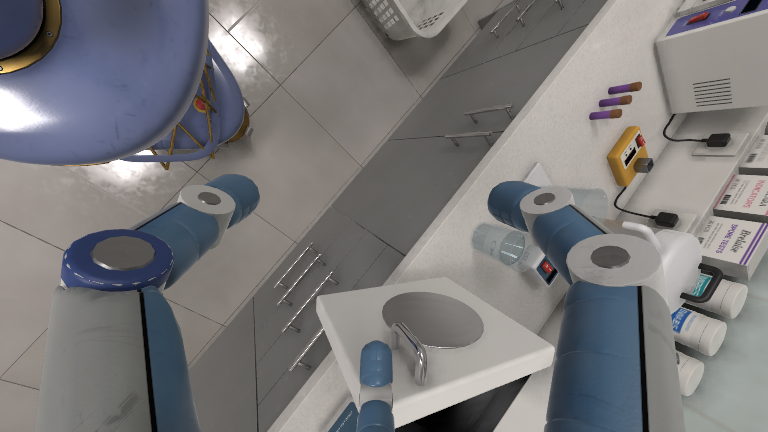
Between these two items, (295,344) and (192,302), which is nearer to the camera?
(295,344)

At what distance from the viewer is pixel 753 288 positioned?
0.662 meters

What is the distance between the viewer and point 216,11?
3.453 feet

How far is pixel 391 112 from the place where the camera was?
1.436 metres

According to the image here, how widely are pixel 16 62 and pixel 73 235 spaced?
1.069m

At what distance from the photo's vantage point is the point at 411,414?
256 mm

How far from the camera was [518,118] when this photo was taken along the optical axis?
2.043 ft

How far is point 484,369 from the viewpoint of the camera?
29.5 cm

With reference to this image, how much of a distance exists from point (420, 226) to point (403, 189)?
8.52 inches

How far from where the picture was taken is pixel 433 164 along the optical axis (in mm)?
841

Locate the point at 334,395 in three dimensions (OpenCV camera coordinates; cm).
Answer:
(-9.6, 35.0, 54.2)

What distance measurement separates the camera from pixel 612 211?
841 mm

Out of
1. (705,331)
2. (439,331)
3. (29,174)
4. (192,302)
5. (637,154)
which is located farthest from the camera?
(192,302)

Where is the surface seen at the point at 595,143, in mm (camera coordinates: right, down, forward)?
(558, -191, 735)

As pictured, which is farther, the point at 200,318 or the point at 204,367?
the point at 200,318

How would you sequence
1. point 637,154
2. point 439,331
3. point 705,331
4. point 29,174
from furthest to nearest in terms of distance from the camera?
point 29,174 > point 637,154 > point 705,331 > point 439,331

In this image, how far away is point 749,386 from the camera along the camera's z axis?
22.88 inches

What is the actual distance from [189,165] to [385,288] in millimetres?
1066

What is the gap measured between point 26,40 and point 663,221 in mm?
1202

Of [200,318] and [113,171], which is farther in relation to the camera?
[200,318]

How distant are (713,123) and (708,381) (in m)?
0.735

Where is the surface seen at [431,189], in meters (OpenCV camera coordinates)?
(0.129, -0.072, 0.758)

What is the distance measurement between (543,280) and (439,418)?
0.393 m
